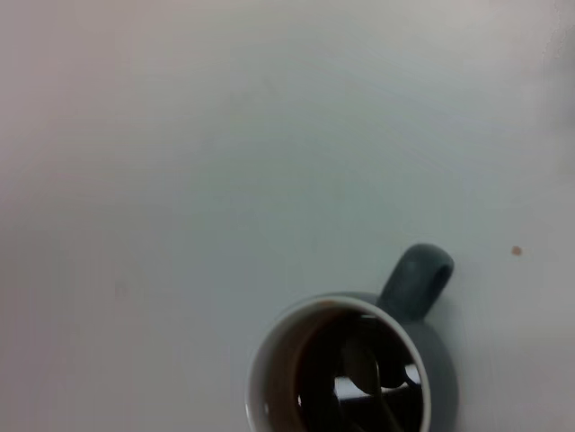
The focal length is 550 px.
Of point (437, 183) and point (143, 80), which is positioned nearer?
point (437, 183)

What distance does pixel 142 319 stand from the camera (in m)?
0.36

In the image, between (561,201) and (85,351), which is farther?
(85,351)

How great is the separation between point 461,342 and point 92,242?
0.830 ft

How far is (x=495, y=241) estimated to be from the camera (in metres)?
0.30

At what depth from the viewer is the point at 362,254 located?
12.63 inches

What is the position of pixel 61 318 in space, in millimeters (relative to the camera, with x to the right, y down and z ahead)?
(-153, 69, 384)

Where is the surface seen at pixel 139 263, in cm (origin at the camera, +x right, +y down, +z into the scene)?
(-9.6, 3.0, 37.2)

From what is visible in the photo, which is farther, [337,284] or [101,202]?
[101,202]

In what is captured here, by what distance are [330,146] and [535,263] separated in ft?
0.44

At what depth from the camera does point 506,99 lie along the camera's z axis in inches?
12.27

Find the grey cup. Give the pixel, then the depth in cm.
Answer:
(413,280), 25.0 cm

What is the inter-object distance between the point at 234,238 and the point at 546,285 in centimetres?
18.1

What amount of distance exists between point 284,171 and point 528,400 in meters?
0.19

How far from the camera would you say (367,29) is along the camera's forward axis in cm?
35.1

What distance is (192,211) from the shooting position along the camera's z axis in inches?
14.43

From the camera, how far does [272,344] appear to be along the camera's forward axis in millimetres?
242

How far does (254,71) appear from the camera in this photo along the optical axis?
0.37m
